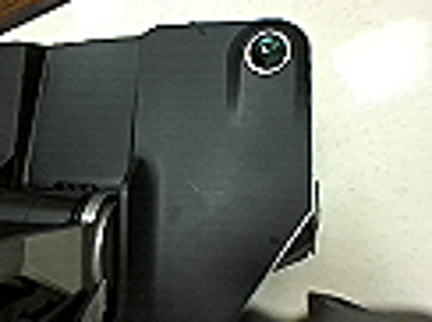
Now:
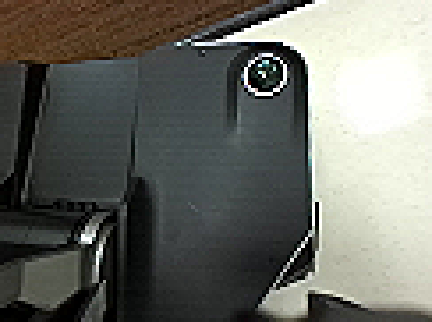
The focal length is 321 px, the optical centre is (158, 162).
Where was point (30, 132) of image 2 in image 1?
[30, 115]
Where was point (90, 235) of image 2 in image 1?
[90, 215]
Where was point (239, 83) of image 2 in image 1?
[242, 61]
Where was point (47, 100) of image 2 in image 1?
[47, 83]
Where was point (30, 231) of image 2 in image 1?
[30, 212]
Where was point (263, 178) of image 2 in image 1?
[265, 158]
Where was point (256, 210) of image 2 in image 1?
[257, 190]
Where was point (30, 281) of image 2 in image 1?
[30, 256]
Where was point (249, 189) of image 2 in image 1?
[250, 169]
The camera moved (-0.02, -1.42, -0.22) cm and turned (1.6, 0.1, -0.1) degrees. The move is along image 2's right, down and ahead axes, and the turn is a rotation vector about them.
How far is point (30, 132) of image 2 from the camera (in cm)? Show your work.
Same point in image 1: (30, 115)
Lens distortion: small
Corrected for the turn = (30, 115) rotated by (-1.6, -0.1, 0.1) degrees = (30, 124)
Disparity in y = 124 - 132 = -8 px, too small to triangulate
Depth by eye ≈ 52.5 cm
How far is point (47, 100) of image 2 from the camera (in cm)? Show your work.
Same point in image 1: (47, 83)
Lens distortion: small
Corrected for the turn = (47, 83) rotated by (-1.6, -0.1, 0.1) degrees = (47, 92)
Disparity in y = 92 - 100 = -8 px, too small to triangulate
Depth by eye ≈ 53.8 cm
